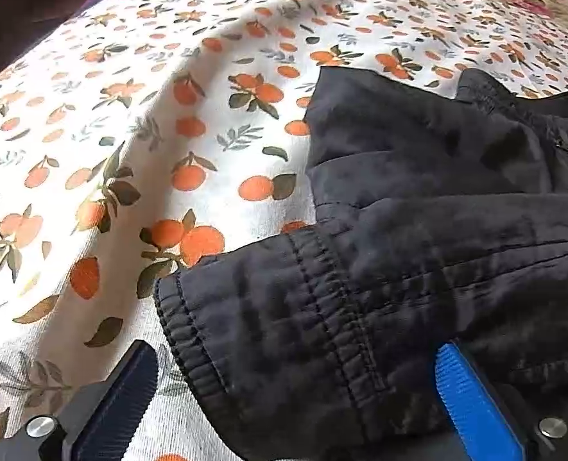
the depth at the surface at (371, 105)? Reply in plain English. It's roughly 214mm from the lens.
the depth at the surface at (151, 167)? Reply in plain English. It's roughly 230mm from the lens.
the depth at the surface at (388, 8)? Reply in plain English. It's roughly 524mm from the lens.
